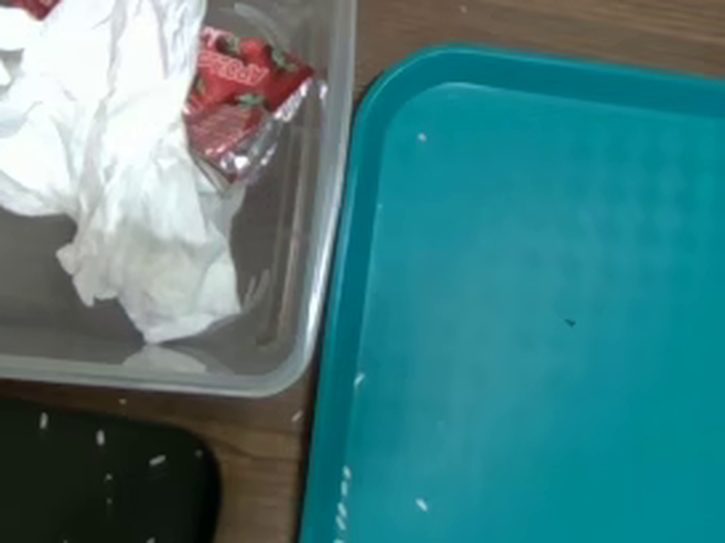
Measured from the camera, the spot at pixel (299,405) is 0.390 metres away.
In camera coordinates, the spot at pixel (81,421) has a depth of 0.379 metres.
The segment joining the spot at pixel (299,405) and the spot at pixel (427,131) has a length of 0.138 metres.
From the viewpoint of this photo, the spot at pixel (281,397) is 0.390 metres away.
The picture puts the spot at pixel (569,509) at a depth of 0.392 metres.
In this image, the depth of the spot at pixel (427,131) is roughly 0.399 metres.
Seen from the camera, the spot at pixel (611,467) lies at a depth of 0.395 metres.
